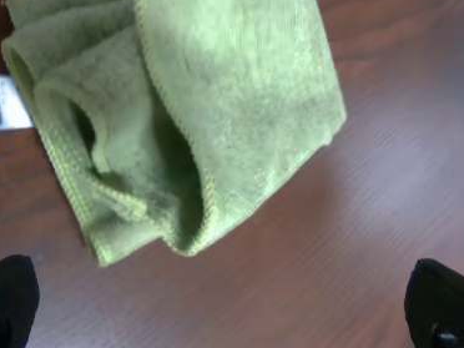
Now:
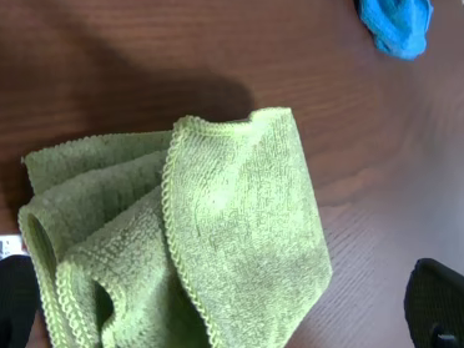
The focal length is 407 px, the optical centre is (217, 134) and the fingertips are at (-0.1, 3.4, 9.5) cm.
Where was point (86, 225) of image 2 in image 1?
[67, 56]
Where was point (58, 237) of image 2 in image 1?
[37, 66]
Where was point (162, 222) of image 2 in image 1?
[140, 48]
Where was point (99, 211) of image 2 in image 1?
[81, 46]
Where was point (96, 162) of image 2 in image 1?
[80, 2]
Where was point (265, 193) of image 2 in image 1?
[264, 31]
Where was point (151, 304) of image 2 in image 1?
[146, 137]
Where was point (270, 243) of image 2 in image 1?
[273, 84]
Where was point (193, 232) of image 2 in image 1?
[181, 64]
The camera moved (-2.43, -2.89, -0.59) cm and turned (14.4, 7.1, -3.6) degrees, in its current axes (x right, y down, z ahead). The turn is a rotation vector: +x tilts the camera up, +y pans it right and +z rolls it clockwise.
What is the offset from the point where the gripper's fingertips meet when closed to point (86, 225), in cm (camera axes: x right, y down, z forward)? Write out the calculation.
Same point in image 1: (67, 56)
Lens distortion: small
With the camera's turn undone = (67, 56) rotated by (-14.4, -7.1, 3.6) degrees = (12, 147)
Parallax in y = 147 - 225 = -78 px
Pixels from centre = 147 - 134 = 13 px
Depth = (focal length * move down - pixels from centre * move ahead) / parallax = (407 * (-2.89) - 13 * (-0.59)) / (-78) = (-1176.23 - (-7.67)) / (-78) = -1168.56 / (-78) = 15.0 cm
Right of the camera = (x - centre x) * depth / focal length = (86 - 217) * 15.0 / 407 = -4.8 cm
Down from the camera = (y - centre y) * depth / focal length = (225 - 134) * 15.0 / 407 = 3.4 cm
From the fingertips = (right, down, depth) - fingertips = (-4.8, 3.4, 15.0) - (-0.1, 3.4, 9.5) = (-4.7, 0.0, 5.5) cm
Would the fingertips close on that exact spot? no
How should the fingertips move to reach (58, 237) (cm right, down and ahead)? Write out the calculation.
Same point in image 1: (37, 66)
Lens distortion: small
With the camera's turn undone = (37, 66) rotated by (-14.4, -7.1, 3.6) degrees = (-22, 155)
Parallax in y = 155 - 237 = -82 px
Pixels from centre = 155 - 134 = 21 px
Depth = (focal length * move down - pixels from centre * move ahead) / parallax = (407 * (-2.89) - 21 * (-0.59)) / (-82) = (-1176.23 - (-12.39)) / (-82) = -1163.84 / (-82) = 14.2 cm
Right of the camera = (x - centre x) * depth / focal length = (58 - 217) * 14.2 / 407 = -5.5 cm
Down from the camera = (y - centre y) * depth / focal length = (237 - 134) * 14.2 / 407 = 3.6 cm
From the fingertips = (right, down, depth) - fingertips = (-5.5, 3.6, 14.2) - (-0.1, 3.4, 9.5) = (-5.4, 0.2, 4.7) cm
Would the fingertips close on that exact spot? no
